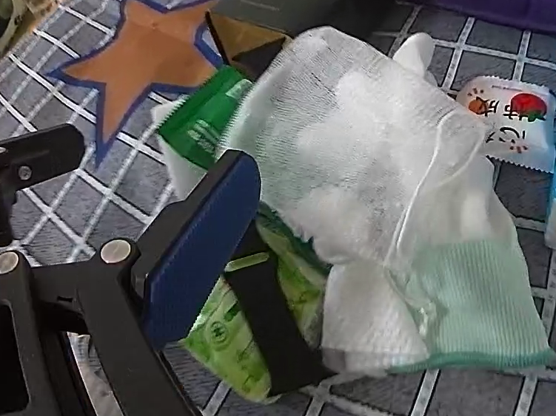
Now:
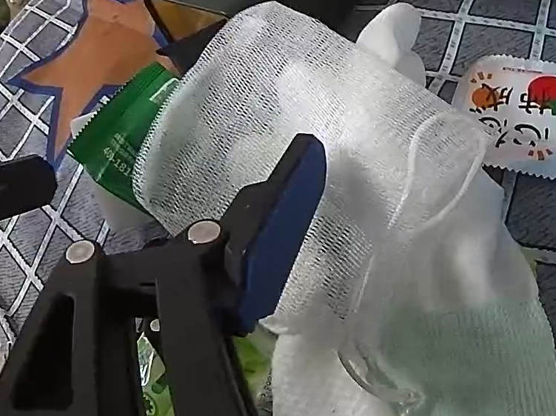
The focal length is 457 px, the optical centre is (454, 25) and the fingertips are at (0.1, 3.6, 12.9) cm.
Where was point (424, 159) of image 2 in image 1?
[446, 139]
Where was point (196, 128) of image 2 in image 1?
[270, 117]
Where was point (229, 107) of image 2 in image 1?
[297, 102]
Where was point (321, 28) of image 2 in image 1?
[370, 49]
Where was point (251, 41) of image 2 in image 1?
[313, 55]
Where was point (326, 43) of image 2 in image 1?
[373, 59]
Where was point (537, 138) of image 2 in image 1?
[516, 137]
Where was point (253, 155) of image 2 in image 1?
[318, 137]
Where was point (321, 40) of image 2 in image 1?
[369, 57]
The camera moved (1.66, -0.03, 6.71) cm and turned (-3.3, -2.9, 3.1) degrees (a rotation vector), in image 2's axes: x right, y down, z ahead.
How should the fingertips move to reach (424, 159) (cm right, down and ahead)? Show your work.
Same point in image 1: (446, 139)
Lens distortion: small
Corrected for the turn = (446, 139) rotated by (3.3, 2.9, -3.1) degrees = (474, 111)
Disparity in x = 474 - 424 = 50 px
Pixels from centre = 474 - 454 = 20 px
Depth = (focal length × move right - pixels from centre × move ahead) / disparity = (457 × 1.66 - 20 × 6.71) / 50 = (758.62 - 134.2) / 50 = 624.42 / 50 = 12.5 cm
Right of the camera = (x - centre x) × depth / focal length = (424 - 454) × 12.5 / 457 = -0.8 cm
Down from the camera = (y - centre y) × depth / focal length = (159 - 25) × 12.5 / 457 = 3.7 cm
From the fingertips = (right, down, depth) - fingertips = (-0.8, 3.7, 12.5) - (0.1, 3.6, 12.9) = (-0.9, 0.1, -0.4) cm
Is that point where the fingertips would close? yes
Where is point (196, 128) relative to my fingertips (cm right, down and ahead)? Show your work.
Same point in image 1: (270, 117)
Lens distortion: too large to triangulate
Estimated depth ≈ 13.5 cm
Right of the camera ≈ -8.8 cm
Down from the camera ≈ 3.5 cm
From the fingertips = (right, down, depth) - fingertips = (-8.8, 3.5, 13.5) - (0.1, 3.6, 12.9) = (-8.9, -0.1, 0.6) cm
Is that point where the fingertips would close? no
